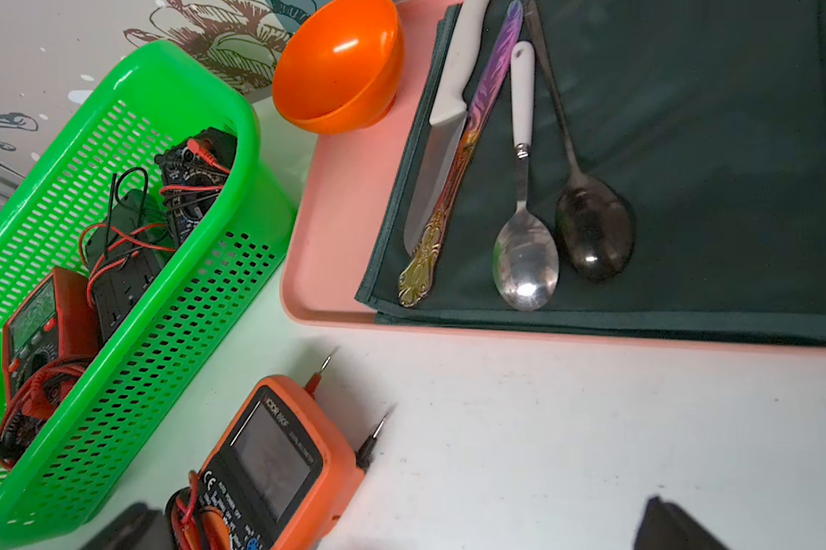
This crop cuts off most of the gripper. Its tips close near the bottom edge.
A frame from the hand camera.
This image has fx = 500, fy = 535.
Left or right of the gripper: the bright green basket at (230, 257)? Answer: The bright green basket at (230, 257)? left.
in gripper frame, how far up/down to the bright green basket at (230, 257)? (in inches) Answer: The gripper should go 2.8 in down.
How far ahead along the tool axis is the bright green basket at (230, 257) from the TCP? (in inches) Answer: Roughly 9.3 in.
